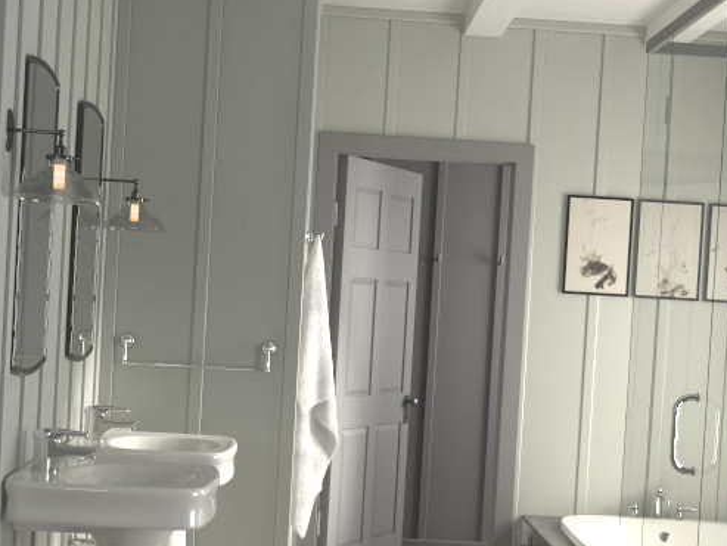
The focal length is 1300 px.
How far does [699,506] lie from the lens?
11.6ft

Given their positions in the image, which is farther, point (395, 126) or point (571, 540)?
point (395, 126)

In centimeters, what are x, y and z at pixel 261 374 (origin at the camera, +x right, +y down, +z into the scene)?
(-39, 39, 504)

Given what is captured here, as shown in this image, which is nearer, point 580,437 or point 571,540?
point 571,540

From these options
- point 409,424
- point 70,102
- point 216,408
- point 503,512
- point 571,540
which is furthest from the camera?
point 409,424

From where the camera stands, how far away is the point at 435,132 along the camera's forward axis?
6108 millimetres

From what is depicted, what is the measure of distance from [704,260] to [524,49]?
2.69 meters

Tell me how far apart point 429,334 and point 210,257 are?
8.43ft

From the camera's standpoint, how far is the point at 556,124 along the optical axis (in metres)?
6.13

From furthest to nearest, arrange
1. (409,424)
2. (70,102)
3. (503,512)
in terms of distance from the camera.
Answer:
(409,424) > (503,512) > (70,102)

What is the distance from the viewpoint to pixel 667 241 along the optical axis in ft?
13.3

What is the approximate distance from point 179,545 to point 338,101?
2453mm

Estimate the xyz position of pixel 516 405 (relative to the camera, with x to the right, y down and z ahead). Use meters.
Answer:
(0.72, 0.62, 6.07)

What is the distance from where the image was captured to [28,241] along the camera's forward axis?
3.59 m

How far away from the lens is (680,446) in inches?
148

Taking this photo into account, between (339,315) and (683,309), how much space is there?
8.28 ft

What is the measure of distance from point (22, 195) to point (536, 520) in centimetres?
342

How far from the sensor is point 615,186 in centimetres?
614

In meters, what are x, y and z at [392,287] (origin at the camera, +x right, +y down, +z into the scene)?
(0.15, 0.07, 6.60)

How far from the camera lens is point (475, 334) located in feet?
24.3

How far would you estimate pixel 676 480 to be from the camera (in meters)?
3.78

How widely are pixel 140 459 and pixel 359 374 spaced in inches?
87.1

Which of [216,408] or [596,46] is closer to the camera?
[216,408]
